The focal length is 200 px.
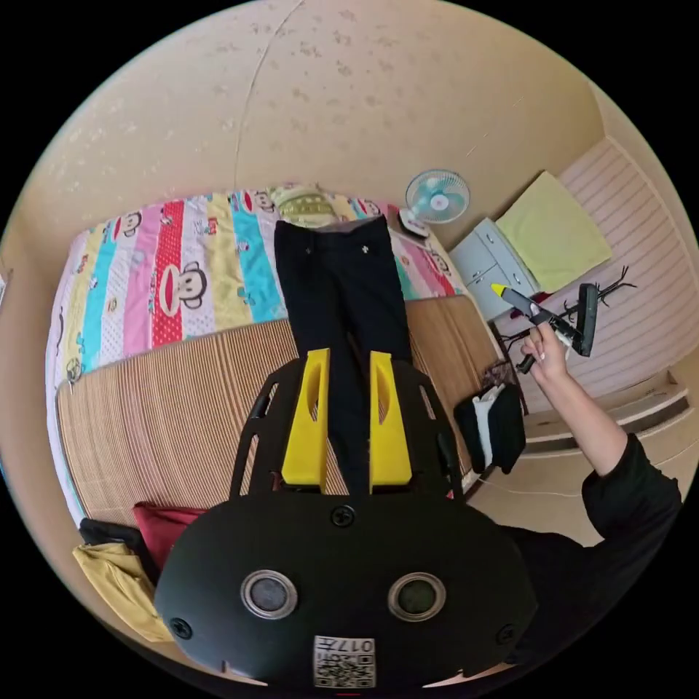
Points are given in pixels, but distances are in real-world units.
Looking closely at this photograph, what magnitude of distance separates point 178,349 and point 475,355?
1.402m

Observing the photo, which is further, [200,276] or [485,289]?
[485,289]

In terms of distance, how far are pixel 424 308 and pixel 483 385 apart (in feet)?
1.807

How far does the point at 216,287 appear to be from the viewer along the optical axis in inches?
25.68

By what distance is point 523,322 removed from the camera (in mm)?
2111

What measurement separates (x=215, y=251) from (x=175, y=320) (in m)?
0.351

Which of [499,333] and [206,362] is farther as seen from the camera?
[499,333]

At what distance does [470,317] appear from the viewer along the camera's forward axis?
1184 millimetres

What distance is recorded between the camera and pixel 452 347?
100.4cm

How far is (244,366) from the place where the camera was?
0.612 metres

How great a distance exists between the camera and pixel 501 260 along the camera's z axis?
180.7cm

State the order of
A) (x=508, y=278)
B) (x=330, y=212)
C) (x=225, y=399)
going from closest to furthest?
(x=225, y=399)
(x=330, y=212)
(x=508, y=278)

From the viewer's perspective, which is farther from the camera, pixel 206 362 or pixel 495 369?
pixel 495 369

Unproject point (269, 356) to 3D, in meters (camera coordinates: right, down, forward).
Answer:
(-0.280, -0.003, 0.660)

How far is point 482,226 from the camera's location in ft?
6.081

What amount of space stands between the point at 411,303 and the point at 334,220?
1.961 ft

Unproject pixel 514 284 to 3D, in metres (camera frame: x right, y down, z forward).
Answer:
(1.772, -0.800, 1.749)

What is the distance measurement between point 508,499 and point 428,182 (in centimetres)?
249.8

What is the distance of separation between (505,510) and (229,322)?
7.350ft

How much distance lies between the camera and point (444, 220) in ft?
3.806

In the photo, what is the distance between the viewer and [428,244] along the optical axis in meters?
1.349

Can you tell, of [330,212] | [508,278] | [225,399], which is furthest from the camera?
[508,278]

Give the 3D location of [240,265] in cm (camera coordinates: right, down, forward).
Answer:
(-46.3, -38.0, 72.4)
